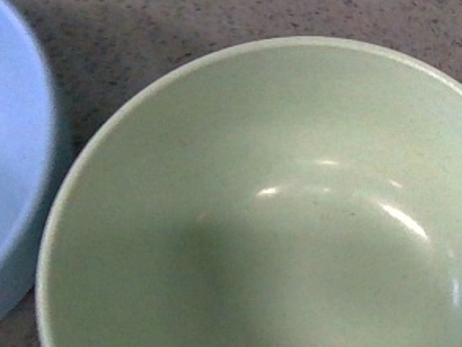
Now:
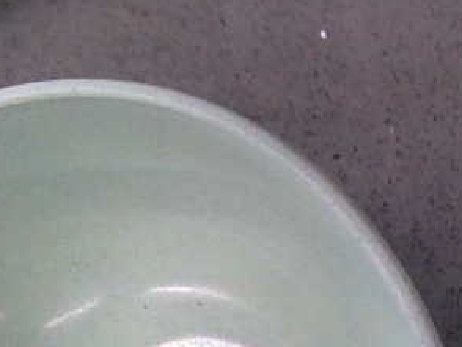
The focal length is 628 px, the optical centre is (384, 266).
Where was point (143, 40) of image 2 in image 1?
out of view
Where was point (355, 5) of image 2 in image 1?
out of view
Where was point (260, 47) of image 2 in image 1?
out of view
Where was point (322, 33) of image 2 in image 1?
out of view
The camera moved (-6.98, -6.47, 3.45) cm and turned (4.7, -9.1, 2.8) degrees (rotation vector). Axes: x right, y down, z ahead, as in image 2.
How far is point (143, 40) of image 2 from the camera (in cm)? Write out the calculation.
In image 1: out of view, so can't triangulate
Depth ≈ 27.9 cm
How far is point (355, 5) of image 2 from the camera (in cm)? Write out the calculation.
In image 1: out of view, so can't triangulate
Depth ≈ 27.4 cm
